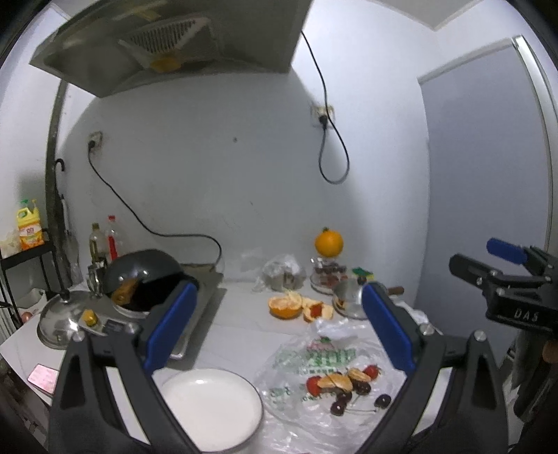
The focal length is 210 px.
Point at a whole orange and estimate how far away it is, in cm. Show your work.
Position in the image: (328, 243)
Edges: (324, 256), (334, 231)
Apparent size = sqrt((334 - 324)^2 + (256 - 231)^2) = 27 px
Actual size: about 8.9 cm
Distance = focal length * actual size / apparent size = 210 * 8.9 / 27 = 69.2 cm
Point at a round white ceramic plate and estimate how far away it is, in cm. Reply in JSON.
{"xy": [194, 397], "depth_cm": 26.7}
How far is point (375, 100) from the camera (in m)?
0.749
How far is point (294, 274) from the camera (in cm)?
68.4
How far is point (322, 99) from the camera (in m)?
0.734
